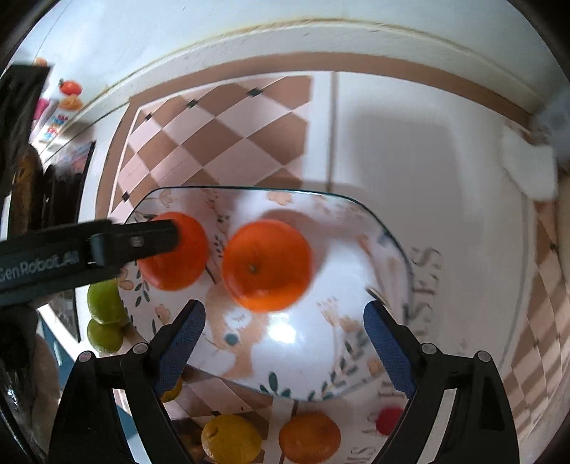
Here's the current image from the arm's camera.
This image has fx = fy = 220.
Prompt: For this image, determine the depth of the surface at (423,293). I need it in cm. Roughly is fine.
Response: 15 centimetres

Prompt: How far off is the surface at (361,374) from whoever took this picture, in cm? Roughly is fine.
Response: 13 centimetres

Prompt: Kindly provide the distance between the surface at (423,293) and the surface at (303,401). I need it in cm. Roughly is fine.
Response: 14 centimetres

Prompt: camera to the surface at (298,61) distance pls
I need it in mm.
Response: 182 millimetres

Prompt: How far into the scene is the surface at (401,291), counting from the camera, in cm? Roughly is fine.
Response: 13 centimetres

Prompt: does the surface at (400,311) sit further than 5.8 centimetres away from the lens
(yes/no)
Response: Yes

